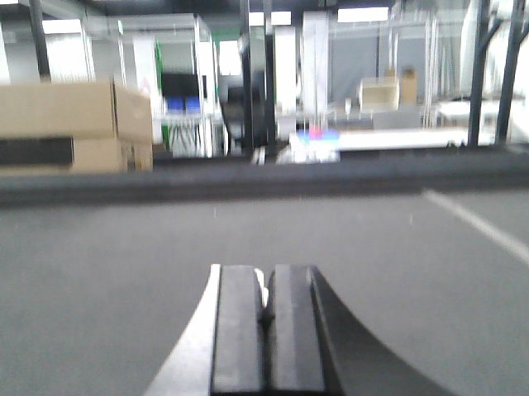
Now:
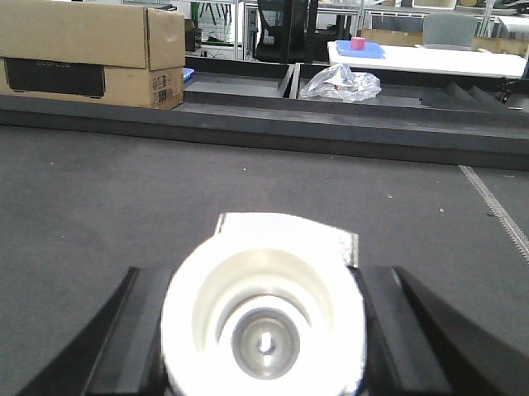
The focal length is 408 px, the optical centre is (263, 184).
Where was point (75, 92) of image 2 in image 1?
[44, 166]
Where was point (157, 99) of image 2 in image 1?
[126, 167]
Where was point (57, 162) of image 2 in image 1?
[21, 226]
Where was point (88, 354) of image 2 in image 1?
on the gripper
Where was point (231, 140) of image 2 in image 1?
[200, 195]
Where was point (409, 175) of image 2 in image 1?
[376, 202]
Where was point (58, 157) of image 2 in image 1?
[22, 222]
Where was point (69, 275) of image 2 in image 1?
[25, 301]
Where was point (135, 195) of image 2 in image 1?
[102, 240]
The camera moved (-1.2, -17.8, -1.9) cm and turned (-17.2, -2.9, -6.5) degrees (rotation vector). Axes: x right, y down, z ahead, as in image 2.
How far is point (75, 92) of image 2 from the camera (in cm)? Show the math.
Same point in image 1: (44, 166)
Lens distortion: small
Corrected for the turn = (44, 166) rotated by (17.2, 2.9, 6.5) degrees = (67, 15)
Shift in y = 15 - 92 = -77 px
Pixels from centre = 15 - 184 = -169 px
Depth = (focal length * move down - pixels from centre * move ahead) / shift = (408 * (-17.8) - (-169) * (-1.9)) / (-77) = (-7262.4 - 321.1) / (-77) = -7583.5 / (-77) = 98.5 cm
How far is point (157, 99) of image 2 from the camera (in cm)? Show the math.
Same point in image 1: (126, 167)
Lens distortion: small
Corrected for the turn = (126, 167) rotated by (17.2, 2.9, 6.5) degrees = (151, 25)
Shift in y = 25 - 99 = -74 px
Pixels from centre = 25 - 184 = -159 px
Depth = (focal length * move down - pixels from centre * move ahead) / shift = (408 * (-17.8) - (-159) * (-1.9)) / (-74) = (-7262.4 - 302.1) / (-74) = -7564.5 / (-74) = 102.2 cm
